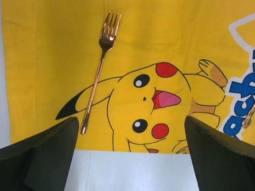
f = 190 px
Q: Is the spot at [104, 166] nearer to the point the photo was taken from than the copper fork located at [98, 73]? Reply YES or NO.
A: NO
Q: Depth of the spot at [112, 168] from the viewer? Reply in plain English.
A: Roughly 0.373 meters.
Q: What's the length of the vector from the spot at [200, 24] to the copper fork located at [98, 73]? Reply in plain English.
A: Straight line: 0.185 meters.
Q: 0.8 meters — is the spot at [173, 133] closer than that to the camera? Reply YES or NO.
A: YES
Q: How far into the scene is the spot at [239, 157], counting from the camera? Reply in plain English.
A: I'd say 0.072 meters.
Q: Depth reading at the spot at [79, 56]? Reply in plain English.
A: That's 0.290 meters.
